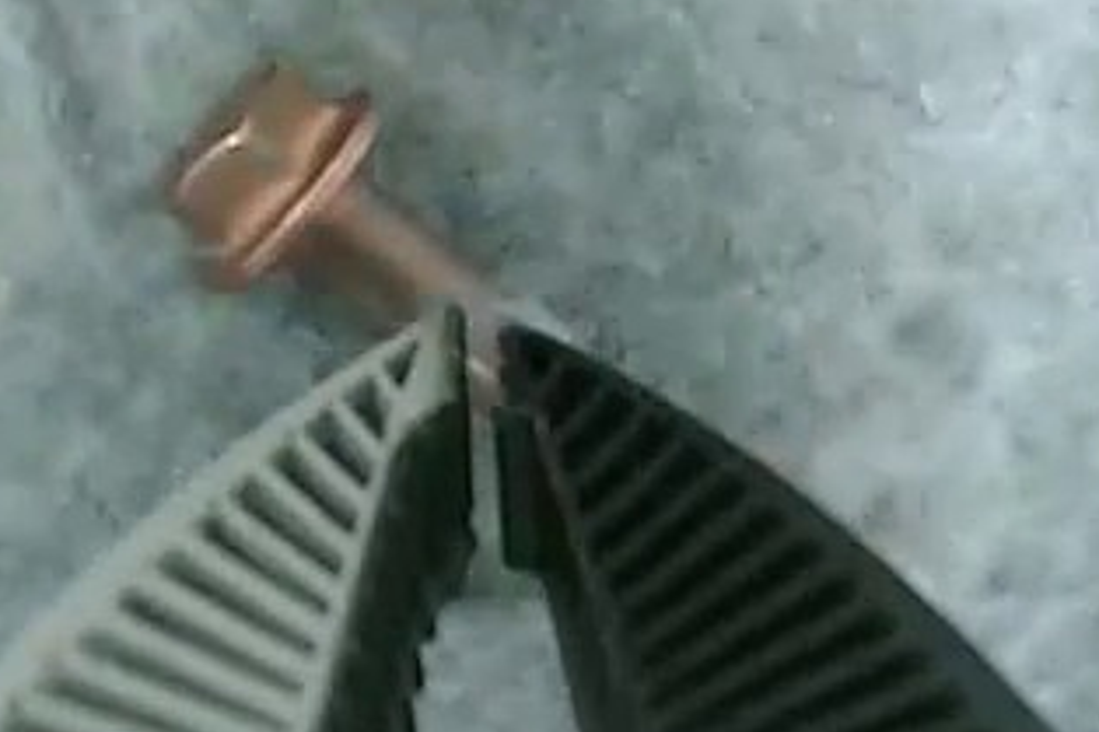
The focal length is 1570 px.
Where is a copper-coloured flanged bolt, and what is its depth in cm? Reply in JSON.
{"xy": [271, 190], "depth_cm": 12.4}
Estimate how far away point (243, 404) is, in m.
0.127
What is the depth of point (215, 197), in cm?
12.3
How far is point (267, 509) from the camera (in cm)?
10.3
